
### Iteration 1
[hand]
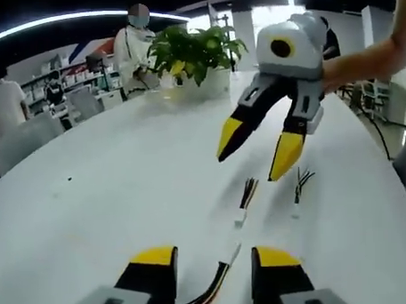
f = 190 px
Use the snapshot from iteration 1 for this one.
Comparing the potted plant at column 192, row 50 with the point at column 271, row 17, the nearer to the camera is the potted plant at column 192, row 50.
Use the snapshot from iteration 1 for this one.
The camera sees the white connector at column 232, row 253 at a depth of 15.1cm.

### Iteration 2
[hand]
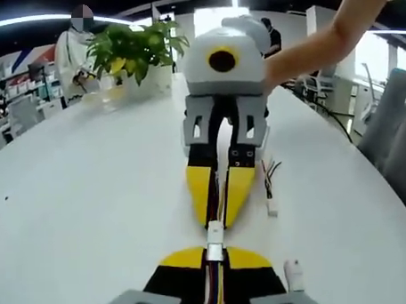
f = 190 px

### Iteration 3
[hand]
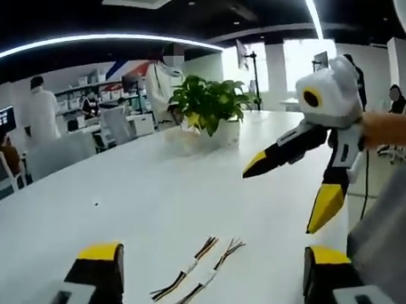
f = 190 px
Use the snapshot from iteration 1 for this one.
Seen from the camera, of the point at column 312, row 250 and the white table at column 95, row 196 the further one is the white table at column 95, row 196.
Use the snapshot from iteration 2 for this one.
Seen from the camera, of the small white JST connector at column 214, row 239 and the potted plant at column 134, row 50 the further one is the potted plant.
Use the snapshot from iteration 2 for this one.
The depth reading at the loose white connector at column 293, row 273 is 9.8cm.
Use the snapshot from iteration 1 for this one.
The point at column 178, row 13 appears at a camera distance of 443.9cm.
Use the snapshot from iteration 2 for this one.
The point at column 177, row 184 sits 20.4cm from the camera.
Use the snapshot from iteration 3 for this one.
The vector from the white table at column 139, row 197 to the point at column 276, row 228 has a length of 36.7cm.
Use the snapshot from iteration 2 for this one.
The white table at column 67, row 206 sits 17.6cm from the camera.
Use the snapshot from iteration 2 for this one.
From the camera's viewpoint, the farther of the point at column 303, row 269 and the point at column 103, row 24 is the point at column 103, row 24.
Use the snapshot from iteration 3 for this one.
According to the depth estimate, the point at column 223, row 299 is 19.5cm from the camera.
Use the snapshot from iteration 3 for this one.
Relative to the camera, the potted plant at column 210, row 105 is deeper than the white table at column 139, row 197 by 24.0cm.
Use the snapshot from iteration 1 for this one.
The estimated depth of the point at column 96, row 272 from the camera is 14.1cm.
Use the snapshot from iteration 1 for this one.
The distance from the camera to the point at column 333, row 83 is 21.3cm.
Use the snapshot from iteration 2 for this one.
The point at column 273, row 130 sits 32.0cm from the camera.
